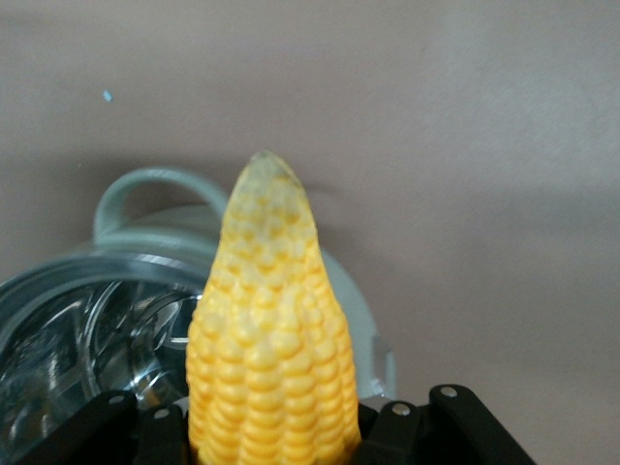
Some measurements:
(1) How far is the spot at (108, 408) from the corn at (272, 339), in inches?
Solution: Around 2.5 in.
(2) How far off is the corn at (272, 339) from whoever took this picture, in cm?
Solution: Maybe 8.8 cm.
